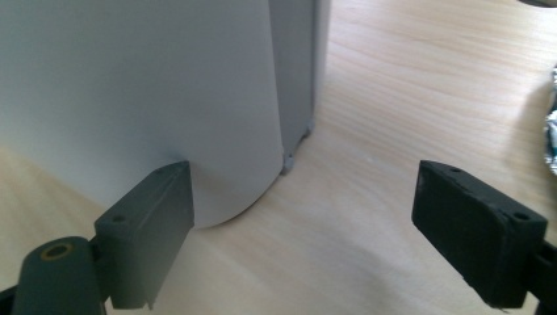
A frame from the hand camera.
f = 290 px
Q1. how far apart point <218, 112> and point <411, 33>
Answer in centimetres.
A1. Estimated: 20.1 centimetres.

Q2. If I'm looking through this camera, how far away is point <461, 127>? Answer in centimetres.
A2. Roughly 17.6 centimetres from the viewpoint.

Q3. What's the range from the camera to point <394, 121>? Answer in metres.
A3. It's about 0.184 metres away.

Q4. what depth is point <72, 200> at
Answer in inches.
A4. 6.7 inches or so.

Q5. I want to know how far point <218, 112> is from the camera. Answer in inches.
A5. 4.3 inches or so.

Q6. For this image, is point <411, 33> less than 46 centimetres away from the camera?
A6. Yes

